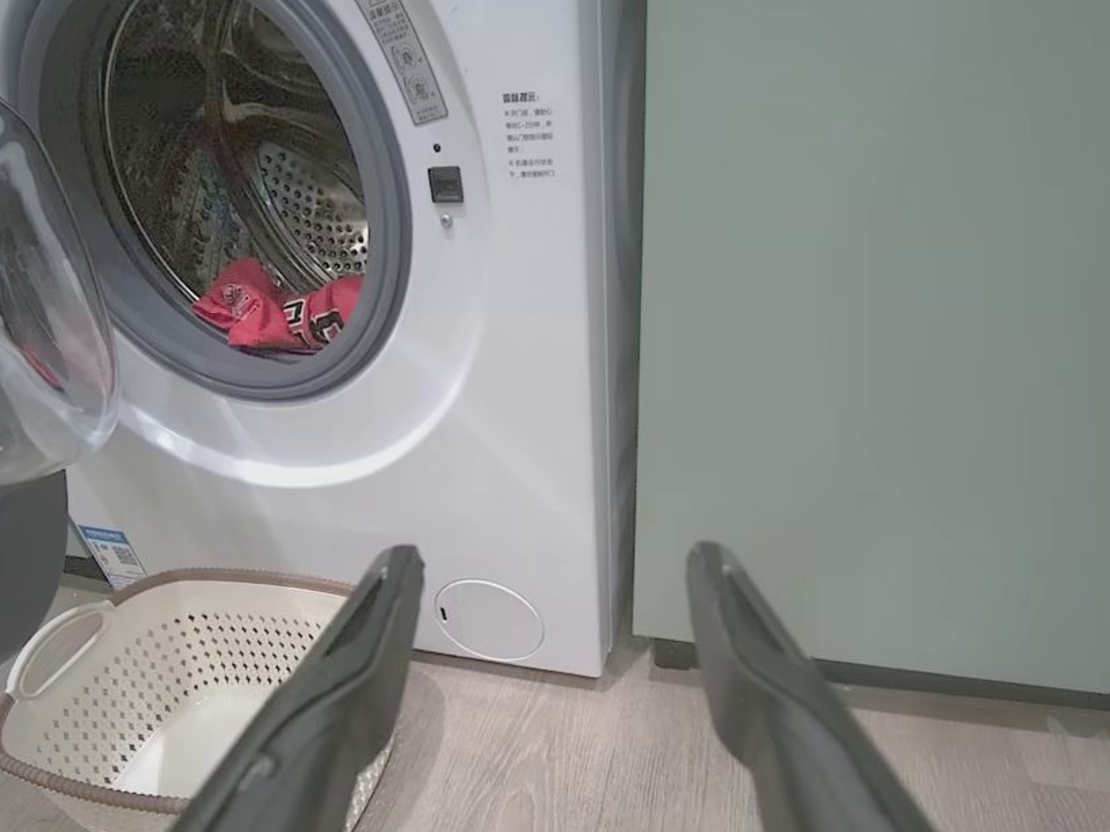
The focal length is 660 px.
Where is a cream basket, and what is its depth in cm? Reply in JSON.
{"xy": [144, 676], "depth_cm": 68.9}
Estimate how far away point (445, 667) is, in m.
0.773
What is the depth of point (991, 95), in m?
0.362
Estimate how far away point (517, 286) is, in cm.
47.4
